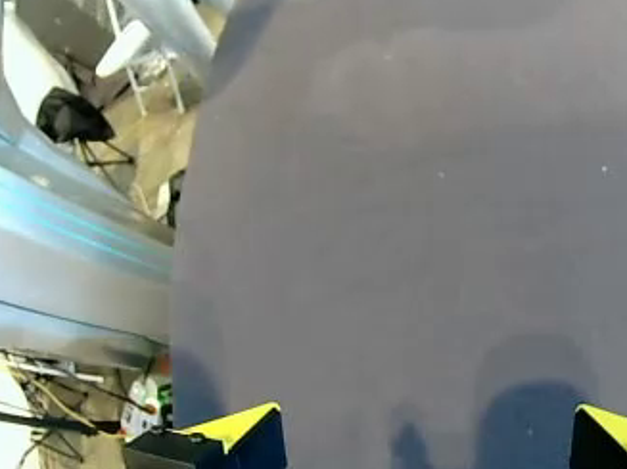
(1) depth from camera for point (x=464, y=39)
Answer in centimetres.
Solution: About 29.4cm.
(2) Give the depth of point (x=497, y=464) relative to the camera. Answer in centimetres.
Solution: About 18.3cm.
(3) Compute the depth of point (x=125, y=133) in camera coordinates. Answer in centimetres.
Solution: About 225.3cm.
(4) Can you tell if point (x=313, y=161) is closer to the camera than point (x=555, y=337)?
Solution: No.
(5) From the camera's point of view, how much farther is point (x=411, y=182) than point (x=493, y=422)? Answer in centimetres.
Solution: About 7.8cm.
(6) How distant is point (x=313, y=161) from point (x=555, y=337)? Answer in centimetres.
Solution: About 22.1cm.
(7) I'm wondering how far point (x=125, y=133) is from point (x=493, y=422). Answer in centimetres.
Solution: About 253.5cm.
